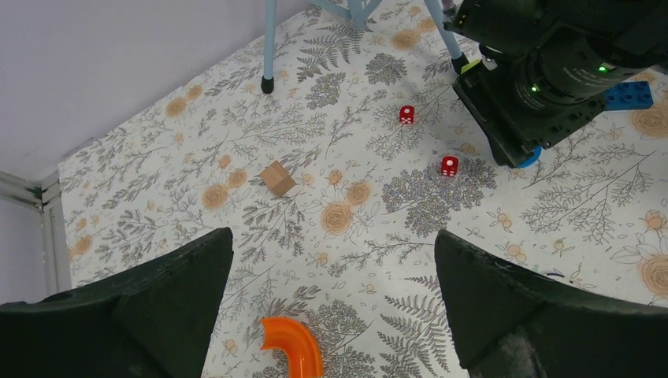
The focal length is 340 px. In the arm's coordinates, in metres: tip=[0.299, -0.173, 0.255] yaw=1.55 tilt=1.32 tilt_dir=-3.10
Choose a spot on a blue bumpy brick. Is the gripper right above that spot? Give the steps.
Blue bumpy brick: at (629, 94)
Going straight down, the gripper lands at: (389, 304)
Error right in the image: about 0.282 m
Error up in the image: about 0.209 m
Image right, in the arm's axes = (cos(yaw), sin(yaw)) = (cos(1.55), sin(1.55)) = (0.021, 1.000)
Image up, in the arm's axes = (-sin(yaw), cos(yaw)) = (-1.000, 0.021)
Move = error right * image right + error up * image up = 0.282 * (0.021, 1.000) + 0.209 * (-1.000, 0.021) = (-0.203, 0.286) m
Target = tip + move = (0.299, -0.173) + (-0.203, 0.286) = (0.096, 0.113) m
Distance to move = sqrt((-0.203)^2 + 0.286^2) = 0.351 m
Lined up (within 0.02 m)? 0.351 >= 0.02, so no
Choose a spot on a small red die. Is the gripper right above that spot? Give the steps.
Small red die: at (450, 161)
Going straight down, the gripper lands at: (389, 304)
Error right in the image: about 0.083 m
Error up in the image: about 0.149 m
Image right, in the arm's axes = (cos(yaw), sin(yaw)) = (cos(1.55), sin(1.55)) = (0.021, 1.000)
Image up, in the arm's axes = (-sin(yaw), cos(yaw)) = (-1.000, 0.021)
Move = error right * image right + error up * image up = 0.083 * (0.021, 1.000) + 0.149 * (-1.000, 0.021) = (-0.147, 0.086) m
Target = tip + move = (0.299, -0.173) + (-0.147, 0.086) = (0.152, -0.087) m
Distance to move = sqrt((-0.147)^2 + 0.086^2) = 0.170 m
Lined up (within 0.02 m)? 0.170 >= 0.02, so no
